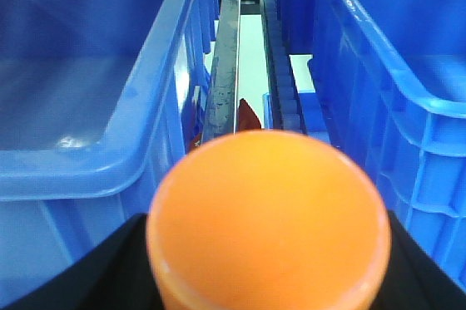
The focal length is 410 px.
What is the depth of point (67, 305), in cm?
7.0
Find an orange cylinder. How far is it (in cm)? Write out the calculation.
Pixel: (269, 214)
Edge pixels: (146, 233), (390, 233)
Span in the image = 390 − 146 = 244 px
True span ≈ 4.6 cm
Distance from the camera = focal length × true span ÷ span in the image = 410 × 4.6 ÷ 244 = 7.7 cm
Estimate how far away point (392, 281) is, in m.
0.082
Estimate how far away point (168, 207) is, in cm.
8.2
